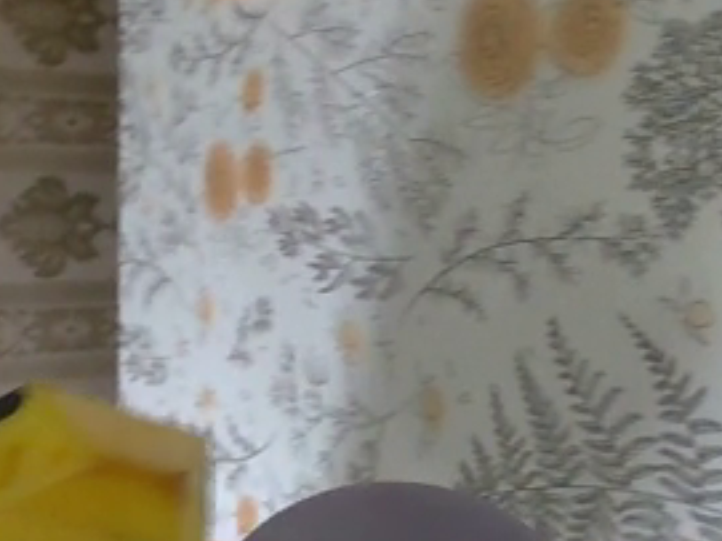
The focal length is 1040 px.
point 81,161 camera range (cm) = 71.1
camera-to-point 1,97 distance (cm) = 67.9
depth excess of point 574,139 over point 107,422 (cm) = 14.1
